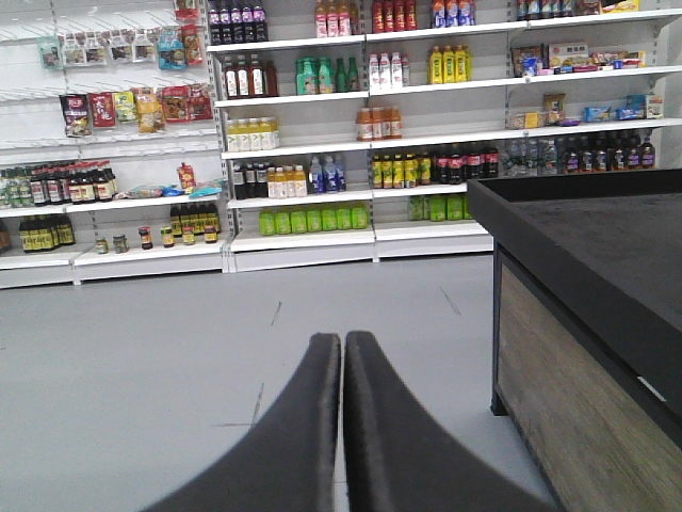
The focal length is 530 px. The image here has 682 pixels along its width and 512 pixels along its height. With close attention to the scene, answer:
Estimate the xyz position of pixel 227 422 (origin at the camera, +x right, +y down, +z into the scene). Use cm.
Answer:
(-35.4, 59.0, 170.4)

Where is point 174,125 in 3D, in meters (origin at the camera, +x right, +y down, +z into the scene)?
(-1.016, -0.709, 3.296)

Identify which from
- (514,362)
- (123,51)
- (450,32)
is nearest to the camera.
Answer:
(514,362)

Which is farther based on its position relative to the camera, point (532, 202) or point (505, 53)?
point (505, 53)

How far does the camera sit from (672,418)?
712mm

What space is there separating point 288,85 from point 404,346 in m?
1.84

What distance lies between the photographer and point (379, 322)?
2.34 meters

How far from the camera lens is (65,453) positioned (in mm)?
1610

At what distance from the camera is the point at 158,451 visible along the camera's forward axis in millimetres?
1588

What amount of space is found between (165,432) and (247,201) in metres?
1.71

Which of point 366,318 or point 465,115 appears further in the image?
point 465,115

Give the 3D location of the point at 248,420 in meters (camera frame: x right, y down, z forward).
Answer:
(-0.287, 0.586, 1.710)

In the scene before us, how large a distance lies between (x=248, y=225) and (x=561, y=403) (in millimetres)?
2637

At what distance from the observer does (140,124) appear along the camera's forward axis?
326.1 centimetres

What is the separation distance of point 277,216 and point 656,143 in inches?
95.25

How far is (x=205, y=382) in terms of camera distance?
6.435ft

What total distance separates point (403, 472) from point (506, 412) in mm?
1751

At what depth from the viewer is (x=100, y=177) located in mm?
3122

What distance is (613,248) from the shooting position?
1086 millimetres

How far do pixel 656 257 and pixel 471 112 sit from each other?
2.40 meters

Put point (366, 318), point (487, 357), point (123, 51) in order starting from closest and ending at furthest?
point (487, 357) → point (366, 318) → point (123, 51)

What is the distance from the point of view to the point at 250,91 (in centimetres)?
299.5

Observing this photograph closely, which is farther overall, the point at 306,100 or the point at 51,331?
the point at 306,100
